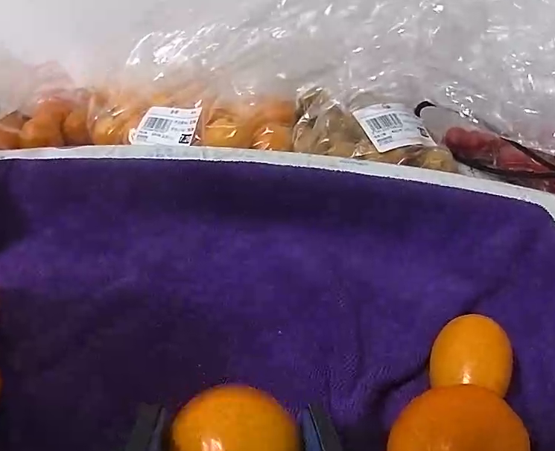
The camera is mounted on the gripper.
In this picture, how far from the camera is the point at (211,209)? Don't use digits. Answer: Two hundred forty-seven millimetres
What is the distance between the camera and the orange at (235,450)? Don't use digits. Answer: Ninety-three millimetres
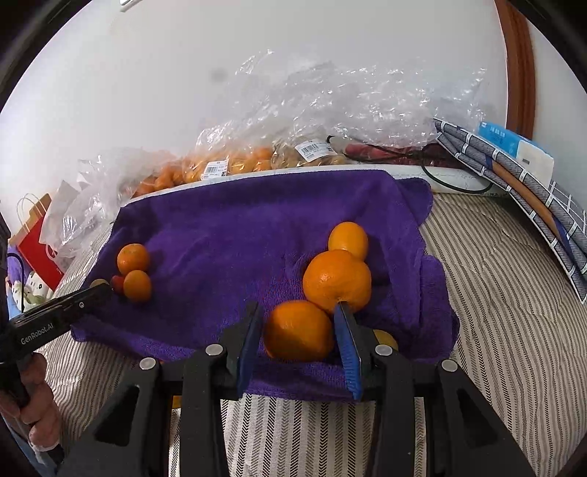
In this picture, how far from the camera is the orange at (299,330)? Don't use digits. Answer: One hundred eight millimetres
What is the distance between the camera and the purple towel at (239,228)? Don't use digits. Answer: Two hundred thirty-eight millimetres
